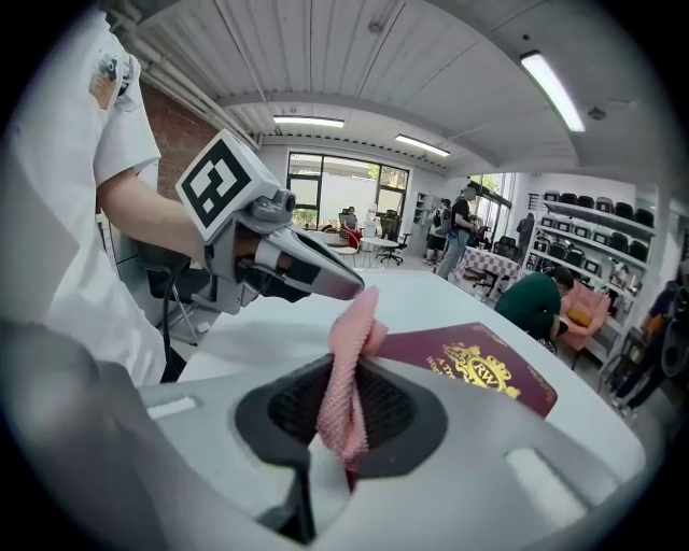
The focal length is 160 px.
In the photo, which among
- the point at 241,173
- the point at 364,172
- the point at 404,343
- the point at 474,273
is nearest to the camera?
the point at 241,173

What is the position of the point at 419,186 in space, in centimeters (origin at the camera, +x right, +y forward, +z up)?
(222.4, 430.3, 263.9)

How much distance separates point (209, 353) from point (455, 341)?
0.327 meters

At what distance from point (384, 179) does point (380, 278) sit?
4993 mm

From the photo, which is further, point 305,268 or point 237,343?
point 237,343

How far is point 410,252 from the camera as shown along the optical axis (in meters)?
4.767

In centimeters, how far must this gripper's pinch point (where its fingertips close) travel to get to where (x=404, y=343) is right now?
9.8

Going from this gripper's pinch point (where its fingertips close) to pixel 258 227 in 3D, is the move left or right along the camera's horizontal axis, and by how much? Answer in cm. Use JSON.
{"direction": "left", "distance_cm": 6.4}

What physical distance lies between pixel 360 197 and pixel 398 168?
1512 millimetres

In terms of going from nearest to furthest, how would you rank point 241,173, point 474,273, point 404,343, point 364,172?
point 241,173, point 404,343, point 474,273, point 364,172

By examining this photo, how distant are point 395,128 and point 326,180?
2.291m

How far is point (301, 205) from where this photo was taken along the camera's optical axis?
4415 millimetres

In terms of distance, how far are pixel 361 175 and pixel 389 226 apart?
6.810ft

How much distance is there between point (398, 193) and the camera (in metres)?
4.619

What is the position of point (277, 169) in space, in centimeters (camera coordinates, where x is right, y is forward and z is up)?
(-184.1, 376.4, 283.7)

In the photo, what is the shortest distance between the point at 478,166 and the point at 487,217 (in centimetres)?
275.0

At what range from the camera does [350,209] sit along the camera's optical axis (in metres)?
4.150

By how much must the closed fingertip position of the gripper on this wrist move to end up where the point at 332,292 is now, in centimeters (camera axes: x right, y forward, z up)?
(-0.6, 5.0, 3.6)

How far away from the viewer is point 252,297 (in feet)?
0.519

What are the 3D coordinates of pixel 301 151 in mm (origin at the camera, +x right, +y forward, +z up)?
(-1166, 3685, 3315)

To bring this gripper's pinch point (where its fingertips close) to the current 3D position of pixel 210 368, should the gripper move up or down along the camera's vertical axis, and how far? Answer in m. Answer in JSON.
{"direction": "down", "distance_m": 0.068}

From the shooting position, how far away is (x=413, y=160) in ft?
12.882

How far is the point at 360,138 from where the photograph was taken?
10.986 feet

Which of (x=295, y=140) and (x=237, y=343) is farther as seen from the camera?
(x=295, y=140)

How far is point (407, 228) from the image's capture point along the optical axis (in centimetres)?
461.8

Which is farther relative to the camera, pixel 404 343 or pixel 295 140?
pixel 295 140

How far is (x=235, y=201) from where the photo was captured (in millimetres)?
106
